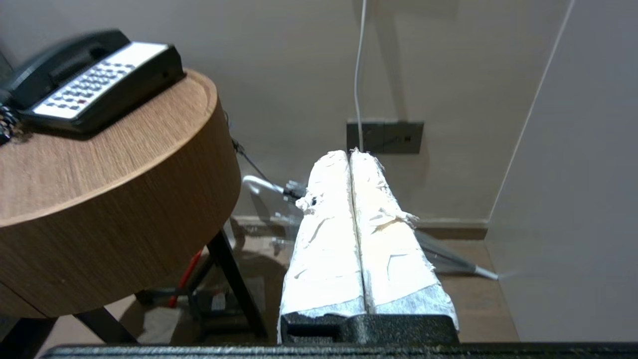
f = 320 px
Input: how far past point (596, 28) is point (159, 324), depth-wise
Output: 35.8 cm.
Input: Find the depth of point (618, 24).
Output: 43.2 cm from the camera.
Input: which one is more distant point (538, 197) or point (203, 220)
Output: Point (538, 197), by depth.
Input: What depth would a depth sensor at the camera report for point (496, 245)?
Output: Roughly 85.1 cm.
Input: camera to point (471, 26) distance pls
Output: Point (471, 26) sits about 57.2 cm away.
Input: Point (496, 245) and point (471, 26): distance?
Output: About 56.5 cm.
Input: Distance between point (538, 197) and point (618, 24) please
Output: 32.2 cm
